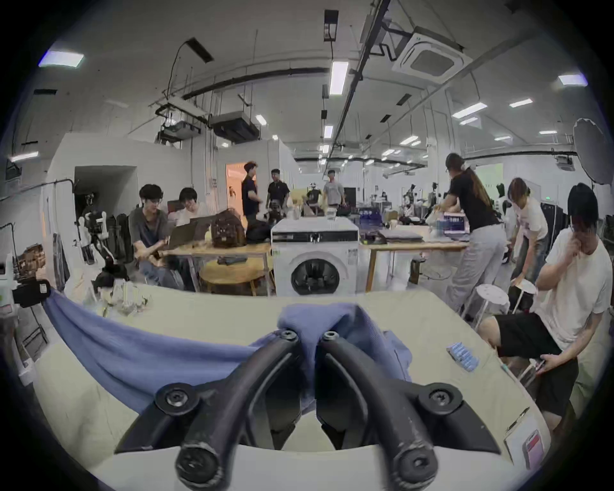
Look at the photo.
Tell me if the spot at (377, 182) is beyond 13 meters from the camera. Return a boolean. false
Straight-line distance, the spot at (376, 297) to the spot at (335, 268)? about 0.43 meters
Tell me if the spot at (376, 297) is nearer to the camera than 1 meter. Return a boolean. true
Guess how far the spot at (462, 282) is from the lens. about 1.14 meters
What's the camera depth reading for the spot at (386, 206)? about 7.21 meters
Measured from the camera, is the spot at (249, 339) farther than the spot at (322, 123)? Return a boolean. false
Need depth of the spot at (335, 268) from the camera. about 1.24 meters
Estimate the true distance between the spot at (377, 182) and the spot at (462, 282). about 6.94 meters
